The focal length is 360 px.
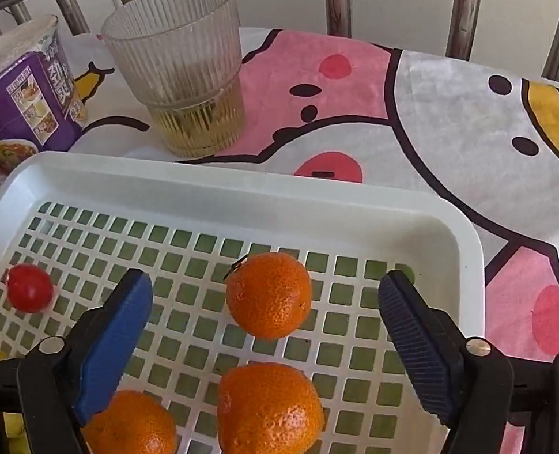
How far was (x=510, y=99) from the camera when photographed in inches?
9.74

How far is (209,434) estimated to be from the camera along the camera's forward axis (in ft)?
0.473

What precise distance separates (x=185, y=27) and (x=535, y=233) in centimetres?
23.9

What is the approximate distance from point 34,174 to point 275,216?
0.190 m

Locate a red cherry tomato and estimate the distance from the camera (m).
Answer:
[30, 287], 0.166 m

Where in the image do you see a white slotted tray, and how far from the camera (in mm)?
[207,179], 189 mm

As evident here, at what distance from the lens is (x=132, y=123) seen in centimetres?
28.1

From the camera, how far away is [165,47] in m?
0.164

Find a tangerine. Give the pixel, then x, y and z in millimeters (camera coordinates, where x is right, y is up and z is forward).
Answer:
(269, 295), at (-4, -28, 144)

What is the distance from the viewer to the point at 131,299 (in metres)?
0.097

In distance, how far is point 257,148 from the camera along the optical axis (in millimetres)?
249

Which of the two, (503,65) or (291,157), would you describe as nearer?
(291,157)

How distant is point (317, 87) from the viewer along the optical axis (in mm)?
278

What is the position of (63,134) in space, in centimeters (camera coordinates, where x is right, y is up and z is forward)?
(-19.0, 7.6, 26.1)

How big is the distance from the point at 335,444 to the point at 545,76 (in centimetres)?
43.5

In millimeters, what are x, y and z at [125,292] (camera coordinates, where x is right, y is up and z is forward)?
(-45, -20, 97)

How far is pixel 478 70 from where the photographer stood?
0.265 m

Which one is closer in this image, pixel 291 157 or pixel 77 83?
pixel 291 157

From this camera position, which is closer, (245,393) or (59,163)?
(245,393)

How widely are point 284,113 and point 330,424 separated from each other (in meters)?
0.217

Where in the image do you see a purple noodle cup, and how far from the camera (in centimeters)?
[20,90], 20.0 centimeters

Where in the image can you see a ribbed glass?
(181, 67)
